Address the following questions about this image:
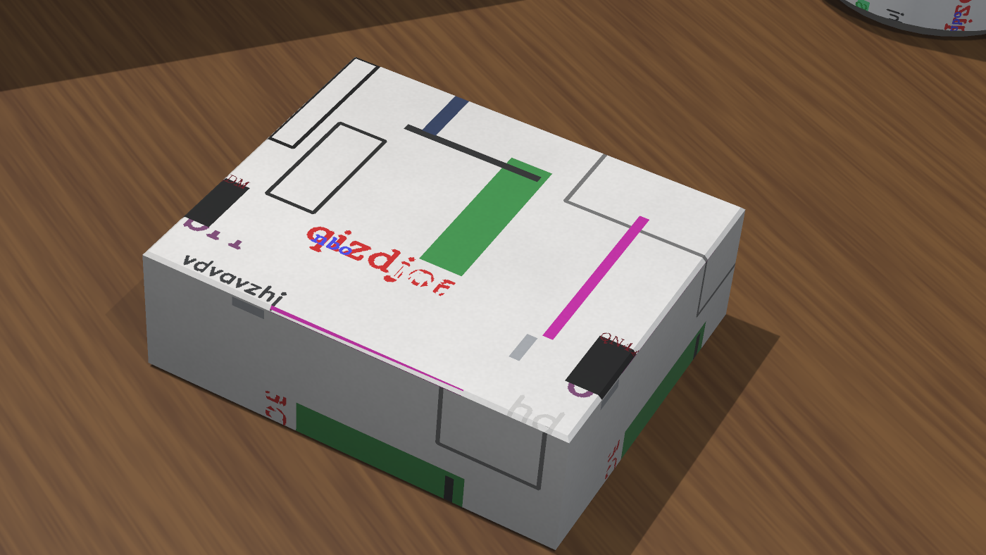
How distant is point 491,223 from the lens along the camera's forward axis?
1.420 ft

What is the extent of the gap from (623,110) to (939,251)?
0.269 ft

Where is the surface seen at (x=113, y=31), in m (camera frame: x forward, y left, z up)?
(0.524, 0.091, 0.059)

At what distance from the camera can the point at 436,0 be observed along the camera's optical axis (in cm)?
54.3

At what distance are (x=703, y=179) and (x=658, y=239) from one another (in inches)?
2.66

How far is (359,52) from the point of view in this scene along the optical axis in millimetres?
524

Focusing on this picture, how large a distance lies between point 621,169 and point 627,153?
54mm

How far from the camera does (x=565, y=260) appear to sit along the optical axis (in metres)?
0.426

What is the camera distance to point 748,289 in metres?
0.469

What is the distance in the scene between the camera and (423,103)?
46.1 centimetres

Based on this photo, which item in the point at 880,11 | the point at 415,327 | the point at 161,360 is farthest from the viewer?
the point at 880,11

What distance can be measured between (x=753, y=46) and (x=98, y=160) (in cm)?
16.3

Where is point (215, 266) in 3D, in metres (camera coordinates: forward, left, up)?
(0.418, 0.053, 0.002)

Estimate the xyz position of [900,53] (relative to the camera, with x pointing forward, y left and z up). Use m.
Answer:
(0.539, -0.101, 0.055)

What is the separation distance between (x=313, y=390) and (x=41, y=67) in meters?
0.137

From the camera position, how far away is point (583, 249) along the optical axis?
1.406 ft

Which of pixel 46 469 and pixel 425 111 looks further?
pixel 425 111

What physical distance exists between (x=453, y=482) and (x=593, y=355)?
36 mm

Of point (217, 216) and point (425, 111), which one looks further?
point (425, 111)

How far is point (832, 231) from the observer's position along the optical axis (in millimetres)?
486

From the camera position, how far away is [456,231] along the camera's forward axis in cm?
43.0

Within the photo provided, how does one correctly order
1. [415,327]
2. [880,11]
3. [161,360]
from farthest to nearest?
[880,11] → [161,360] → [415,327]

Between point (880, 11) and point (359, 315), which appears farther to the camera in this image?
point (880, 11)
